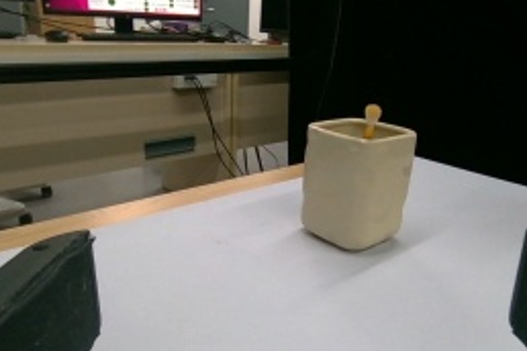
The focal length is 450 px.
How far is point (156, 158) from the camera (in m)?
1.647
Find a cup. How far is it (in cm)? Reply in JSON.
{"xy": [356, 166], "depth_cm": 37.8}
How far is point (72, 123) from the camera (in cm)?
141.7
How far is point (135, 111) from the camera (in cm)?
153.2
